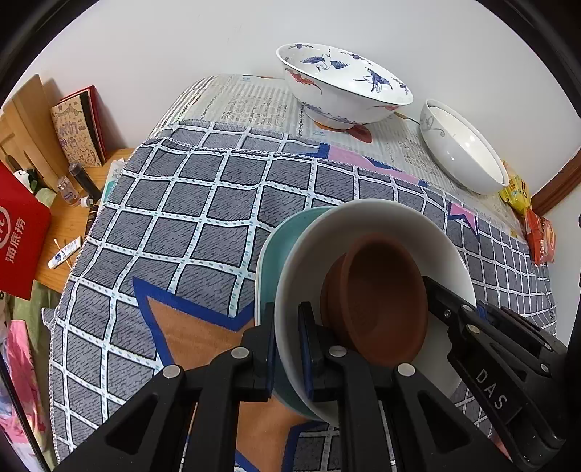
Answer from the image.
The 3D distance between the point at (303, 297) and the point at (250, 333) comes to 3.6 centimeters.
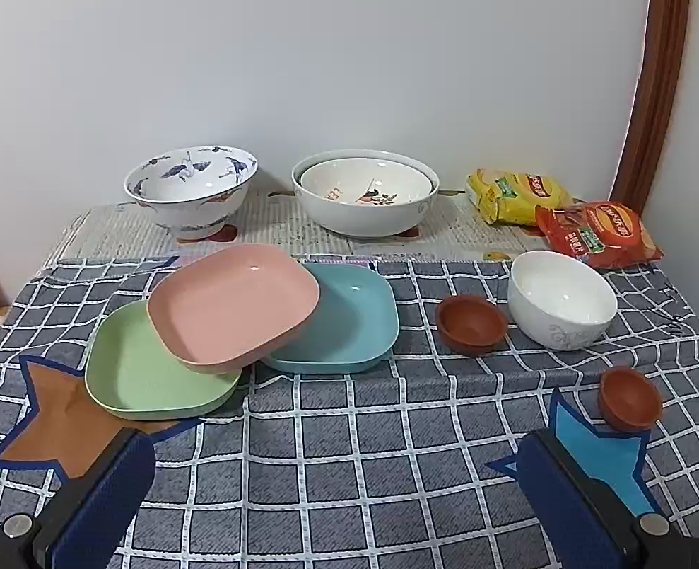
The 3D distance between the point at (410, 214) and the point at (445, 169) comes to 22.2 centimeters.
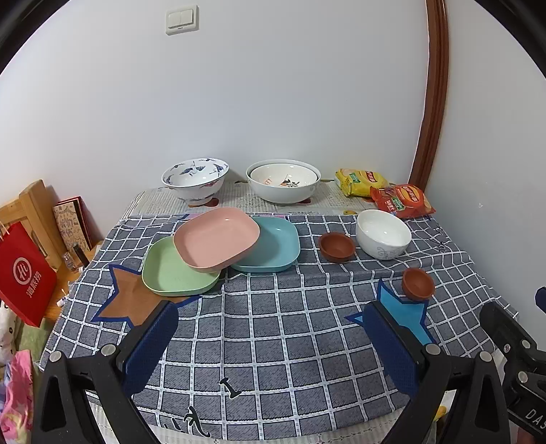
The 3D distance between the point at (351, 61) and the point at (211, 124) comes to 46.0 centimeters.
